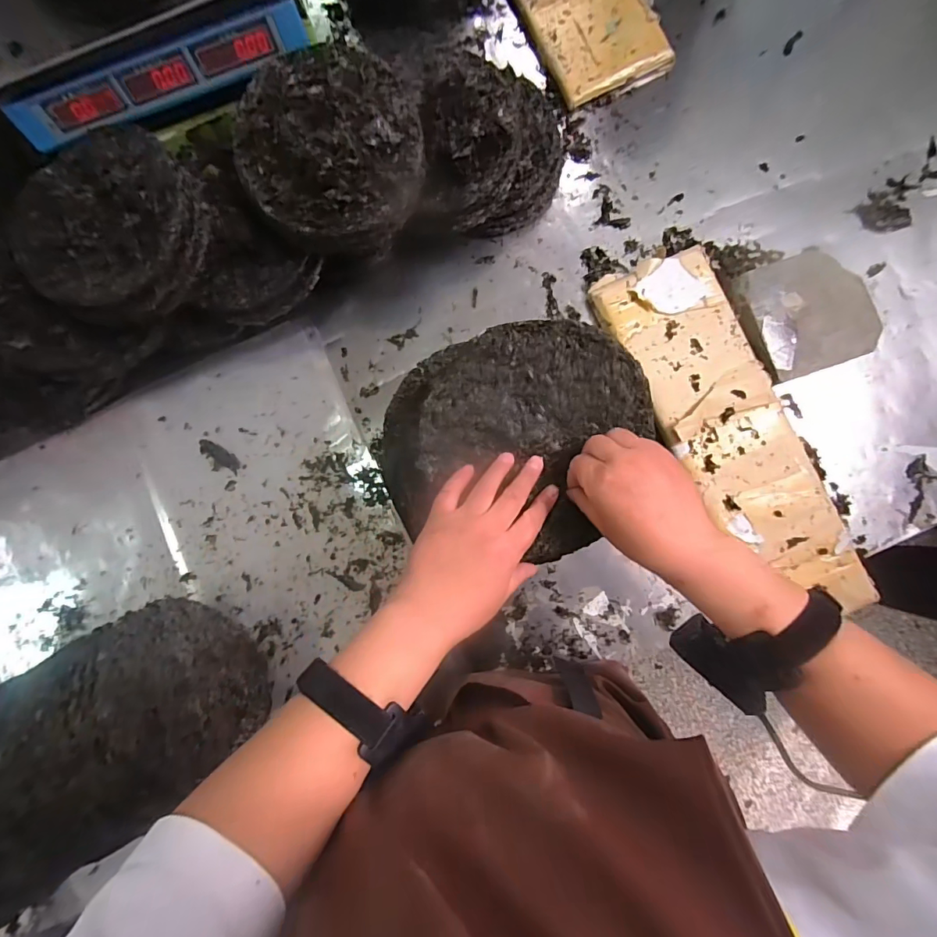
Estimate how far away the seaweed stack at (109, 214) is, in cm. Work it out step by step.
Edge pixels: (6, 225), (212, 225)
True size ≈ 22.0 cm
Size in the image = 212 - 6 = 206 px
Focal length ≈ 450 px
Distance from the camera = focal length × true size / size in the image = 450 × 22.0 / 206 = 48.1 cm
